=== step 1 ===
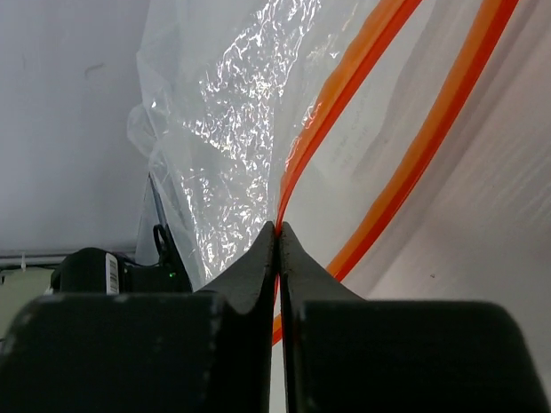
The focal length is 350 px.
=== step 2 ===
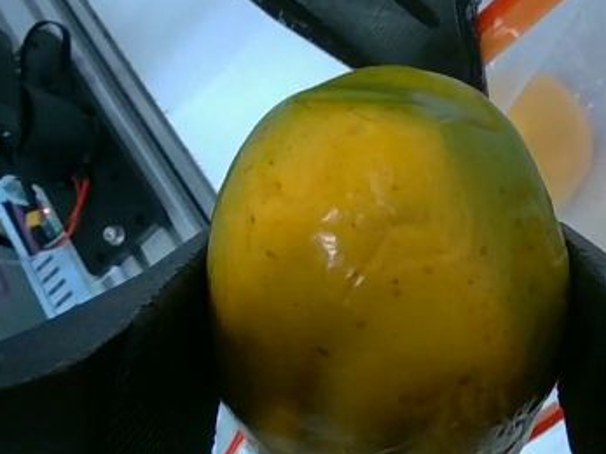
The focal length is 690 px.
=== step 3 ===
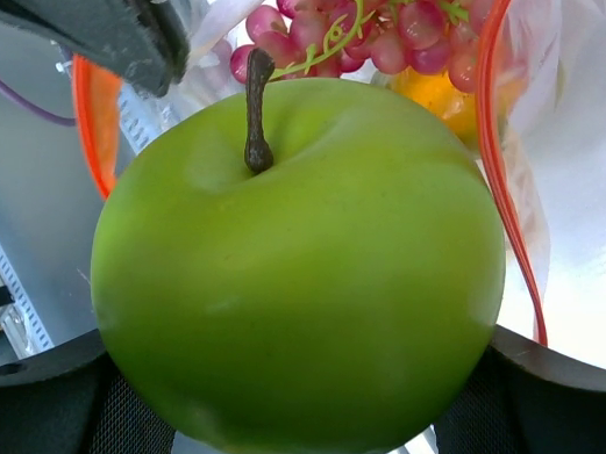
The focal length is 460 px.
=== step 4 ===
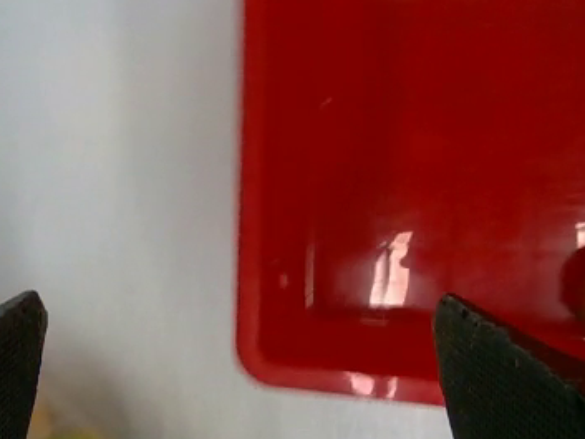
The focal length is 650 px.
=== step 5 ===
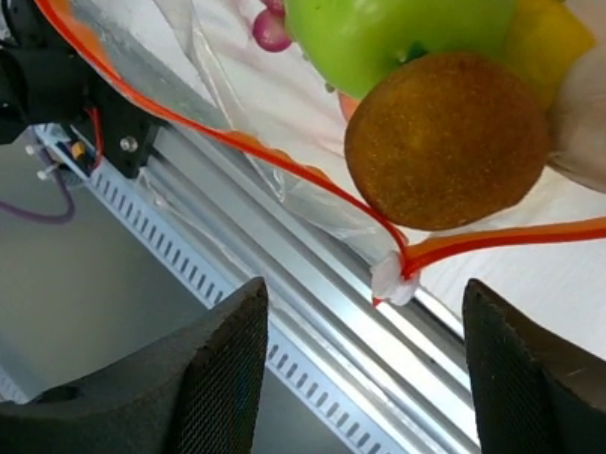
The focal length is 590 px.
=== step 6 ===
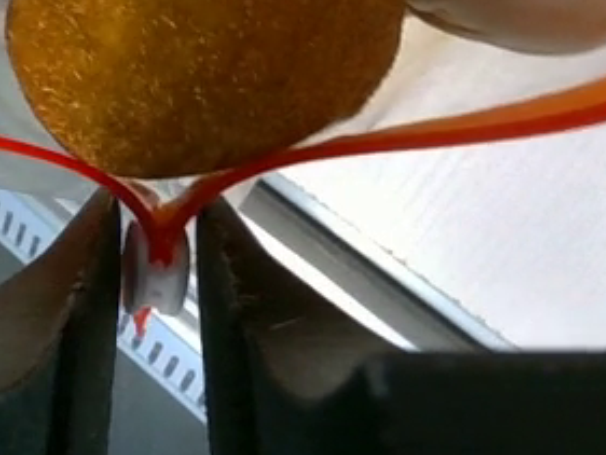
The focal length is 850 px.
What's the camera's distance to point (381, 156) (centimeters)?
34.3 centimetres

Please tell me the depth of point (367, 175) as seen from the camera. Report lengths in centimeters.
35.0 centimetres

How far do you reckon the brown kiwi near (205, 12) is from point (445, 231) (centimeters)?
25.1 centimetres

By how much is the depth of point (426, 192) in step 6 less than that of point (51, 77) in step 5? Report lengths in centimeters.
15.6 centimetres

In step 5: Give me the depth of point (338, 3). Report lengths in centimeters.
17.2 centimetres

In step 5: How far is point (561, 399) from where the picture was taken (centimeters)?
7.5 centimetres

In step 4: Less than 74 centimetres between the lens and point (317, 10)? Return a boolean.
true

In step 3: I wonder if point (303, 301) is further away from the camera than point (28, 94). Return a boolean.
false

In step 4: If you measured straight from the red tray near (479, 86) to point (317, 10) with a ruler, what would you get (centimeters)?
10.2 centimetres

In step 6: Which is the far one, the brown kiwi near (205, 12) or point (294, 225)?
point (294, 225)

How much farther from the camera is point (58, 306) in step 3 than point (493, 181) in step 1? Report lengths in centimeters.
43.7 centimetres

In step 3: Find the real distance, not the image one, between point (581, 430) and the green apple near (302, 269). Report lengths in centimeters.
4.6 centimetres

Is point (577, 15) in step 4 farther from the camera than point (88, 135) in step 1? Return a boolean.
false

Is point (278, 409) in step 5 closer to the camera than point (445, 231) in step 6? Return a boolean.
false

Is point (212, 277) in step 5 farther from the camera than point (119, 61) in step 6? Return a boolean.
true

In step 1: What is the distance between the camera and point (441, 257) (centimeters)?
15.8 centimetres

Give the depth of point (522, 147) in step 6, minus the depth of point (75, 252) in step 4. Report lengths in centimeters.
-12.9 centimetres

